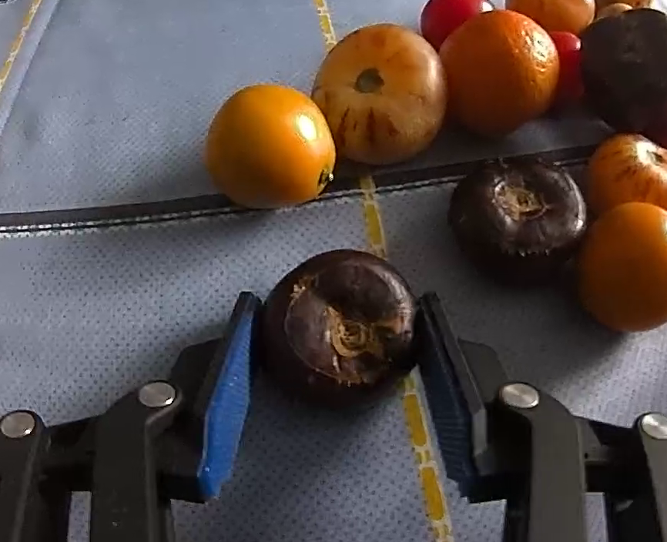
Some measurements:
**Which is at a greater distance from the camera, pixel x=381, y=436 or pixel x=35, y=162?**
Pixel x=35, y=162 is the more distant one.

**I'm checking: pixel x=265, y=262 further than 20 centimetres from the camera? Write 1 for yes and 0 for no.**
0

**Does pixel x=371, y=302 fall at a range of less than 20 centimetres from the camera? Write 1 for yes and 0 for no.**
1

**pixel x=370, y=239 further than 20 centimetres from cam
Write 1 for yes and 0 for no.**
0

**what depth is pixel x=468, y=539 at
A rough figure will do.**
Its depth is about 10 centimetres.

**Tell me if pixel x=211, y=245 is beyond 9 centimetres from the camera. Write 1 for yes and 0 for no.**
1

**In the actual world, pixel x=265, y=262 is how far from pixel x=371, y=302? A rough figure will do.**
Approximately 4 centimetres.

